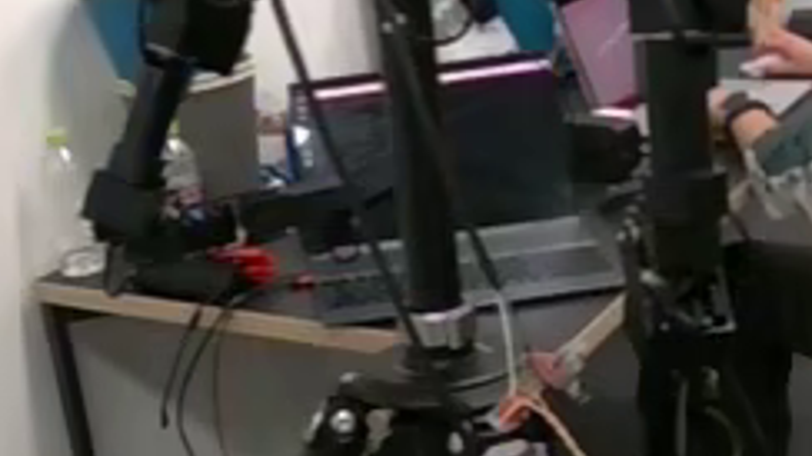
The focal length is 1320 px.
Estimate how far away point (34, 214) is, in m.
1.832
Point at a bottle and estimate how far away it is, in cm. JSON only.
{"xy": [54, 198], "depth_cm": 185.9}
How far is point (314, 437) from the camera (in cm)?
77.8
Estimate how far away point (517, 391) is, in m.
0.641
